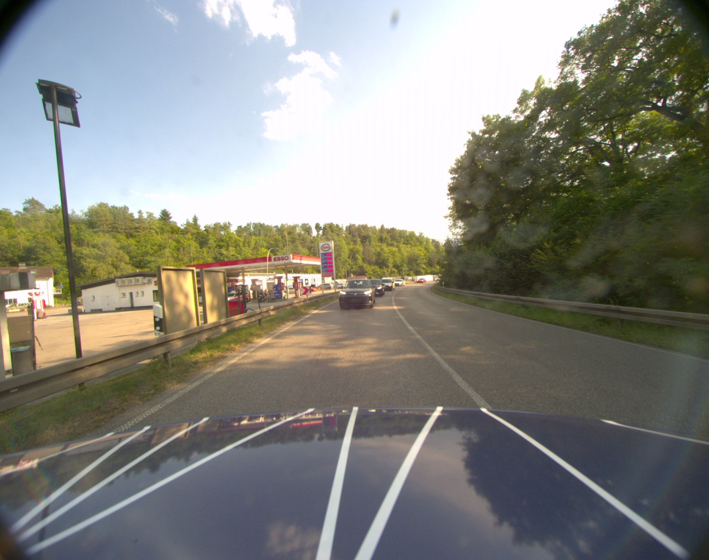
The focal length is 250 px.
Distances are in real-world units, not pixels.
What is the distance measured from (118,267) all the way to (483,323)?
86417 mm

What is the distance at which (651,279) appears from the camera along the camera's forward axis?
25.1 feet

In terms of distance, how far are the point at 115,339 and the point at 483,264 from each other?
22.4 metres

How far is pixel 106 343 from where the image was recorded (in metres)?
10.8

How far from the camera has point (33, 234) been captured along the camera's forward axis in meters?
69.2

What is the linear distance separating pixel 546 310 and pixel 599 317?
6.38 ft

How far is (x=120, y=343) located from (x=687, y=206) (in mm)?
19604

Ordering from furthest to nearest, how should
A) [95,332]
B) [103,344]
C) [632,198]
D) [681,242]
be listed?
[95,332], [632,198], [103,344], [681,242]

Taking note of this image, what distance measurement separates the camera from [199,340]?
17.6 ft

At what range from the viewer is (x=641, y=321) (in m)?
5.70

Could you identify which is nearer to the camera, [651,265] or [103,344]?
[651,265]

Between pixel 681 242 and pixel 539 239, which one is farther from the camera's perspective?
pixel 539 239

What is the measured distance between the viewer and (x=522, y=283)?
46.6 feet

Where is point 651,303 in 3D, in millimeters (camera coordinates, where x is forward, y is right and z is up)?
(7597, 9023, -616)

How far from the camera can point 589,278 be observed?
9.73 metres

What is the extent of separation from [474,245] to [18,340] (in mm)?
34571

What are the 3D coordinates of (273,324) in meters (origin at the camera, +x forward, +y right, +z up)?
(10.04, -3.34, -1.67)

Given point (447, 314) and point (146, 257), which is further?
point (146, 257)

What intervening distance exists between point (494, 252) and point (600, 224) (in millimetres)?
5459

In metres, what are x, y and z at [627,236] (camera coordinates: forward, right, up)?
(8.26, 9.02, 1.55)

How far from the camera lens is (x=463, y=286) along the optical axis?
72.5 ft

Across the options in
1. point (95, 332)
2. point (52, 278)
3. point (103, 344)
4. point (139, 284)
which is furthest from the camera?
point (52, 278)

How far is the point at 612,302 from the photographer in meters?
8.85
